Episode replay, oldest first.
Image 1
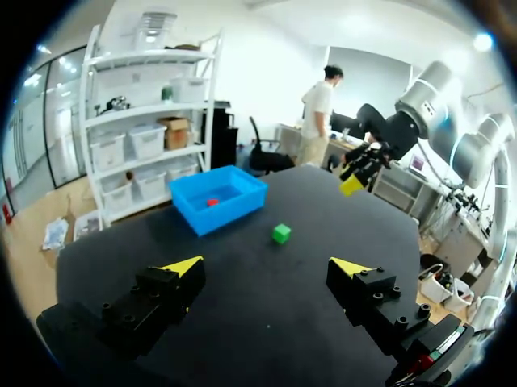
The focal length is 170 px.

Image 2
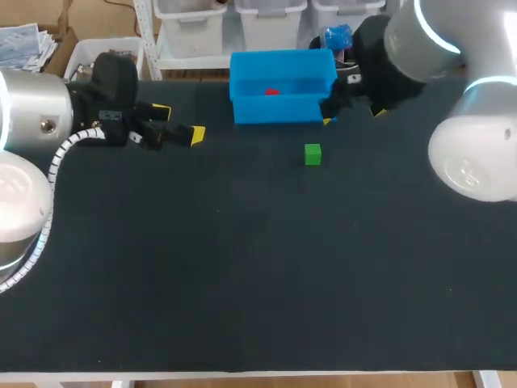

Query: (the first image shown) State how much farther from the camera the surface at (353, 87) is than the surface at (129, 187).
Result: 52.5 inches
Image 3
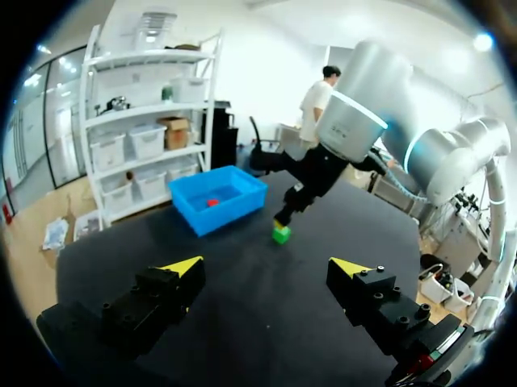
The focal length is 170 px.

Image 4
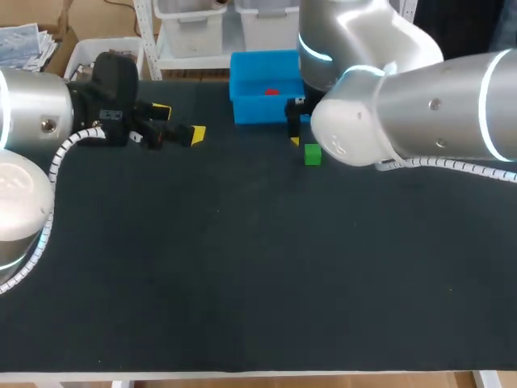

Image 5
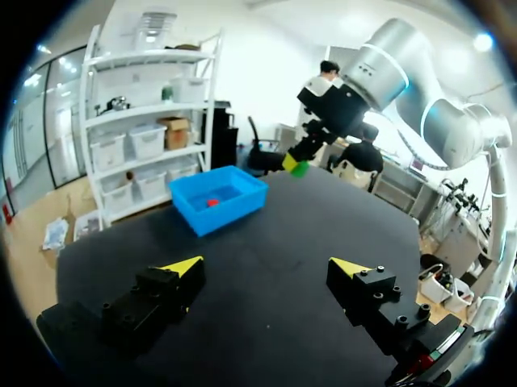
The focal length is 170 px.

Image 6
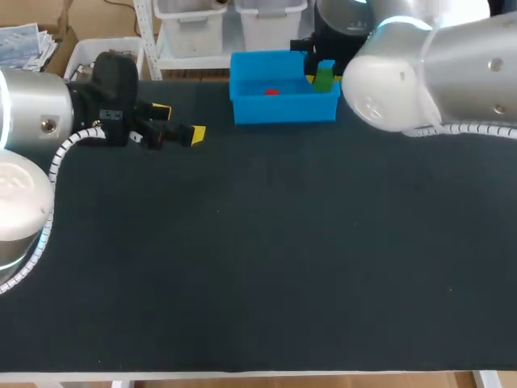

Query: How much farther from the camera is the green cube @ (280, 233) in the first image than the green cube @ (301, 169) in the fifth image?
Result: 3.0 inches
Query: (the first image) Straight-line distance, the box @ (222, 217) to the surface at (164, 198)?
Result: 51.0 inches
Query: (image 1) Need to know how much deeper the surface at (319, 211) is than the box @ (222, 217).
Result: 5.7 inches
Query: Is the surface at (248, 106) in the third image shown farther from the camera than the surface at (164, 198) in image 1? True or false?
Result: true
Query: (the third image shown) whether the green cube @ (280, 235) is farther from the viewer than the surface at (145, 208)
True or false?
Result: false
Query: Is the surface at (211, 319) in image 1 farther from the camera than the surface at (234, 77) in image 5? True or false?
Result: false
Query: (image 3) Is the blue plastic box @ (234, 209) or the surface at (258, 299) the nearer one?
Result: the surface at (258, 299)
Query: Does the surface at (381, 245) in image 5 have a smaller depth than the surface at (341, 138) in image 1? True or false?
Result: true
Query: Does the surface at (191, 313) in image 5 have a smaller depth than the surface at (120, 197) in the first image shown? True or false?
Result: true
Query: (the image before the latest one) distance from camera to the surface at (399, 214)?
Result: 24.0 inches
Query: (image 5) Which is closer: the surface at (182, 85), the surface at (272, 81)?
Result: the surface at (182, 85)
